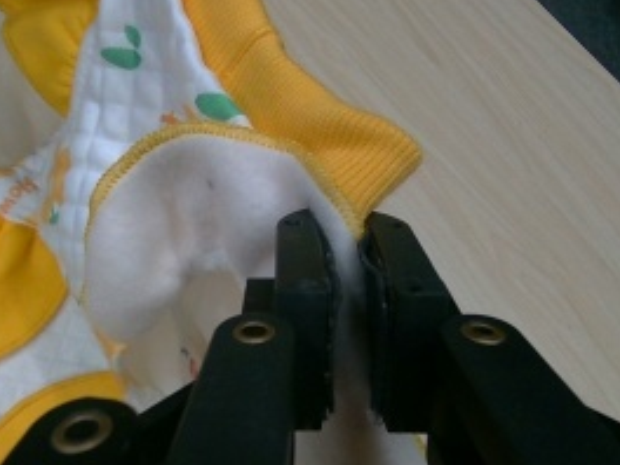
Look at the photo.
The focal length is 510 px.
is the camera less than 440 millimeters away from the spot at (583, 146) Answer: yep
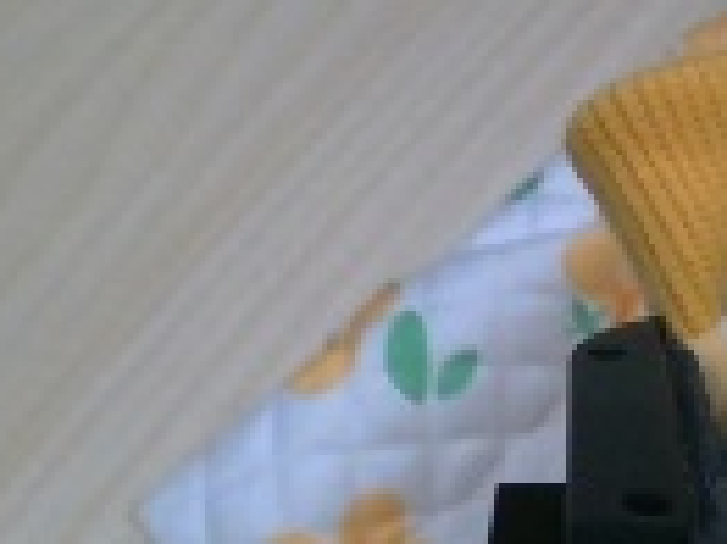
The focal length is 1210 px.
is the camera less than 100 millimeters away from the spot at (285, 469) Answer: nope
